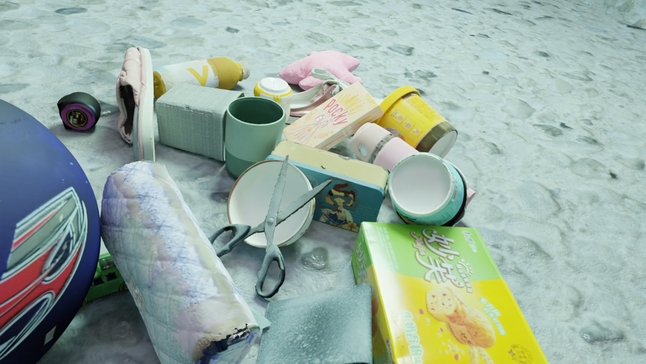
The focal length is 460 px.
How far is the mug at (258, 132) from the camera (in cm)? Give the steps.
Edges: (238, 98), (238, 176)
Physical size across the view: about 11.8 cm
Apparent size = 176 - 98 = 78 px
Depth = focal length * physical size / apparent size = 460 * 11.8 / 78 = 69.6 cm
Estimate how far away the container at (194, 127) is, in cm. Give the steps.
Edges: (155, 104), (224, 124)
Physical size across the view: about 11.4 cm
Apparent size = sqrt((224 - 155)^2 + (124 - 104)^2) = 72 px
Depth = focal length * physical size / apparent size = 460 * 11.4 / 72 = 72.8 cm
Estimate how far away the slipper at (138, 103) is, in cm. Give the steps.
Edges: (135, 47), (136, 160)
Physical size across the view: about 17.4 cm
Apparent size = sqrt((136 - 135)^2 + (160 - 47)^2) = 113 px
Depth = focal length * physical size / apparent size = 460 * 17.4 / 113 = 70.8 cm
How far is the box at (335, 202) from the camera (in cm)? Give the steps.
Edges: (266, 158), (385, 193)
Physical size across the view: about 17.4 cm
Apparent size = sqrt((385 - 266)^2 + (193 - 158)^2) = 124 px
Depth = focal length * physical size / apparent size = 460 * 17.4 / 124 = 64.5 cm
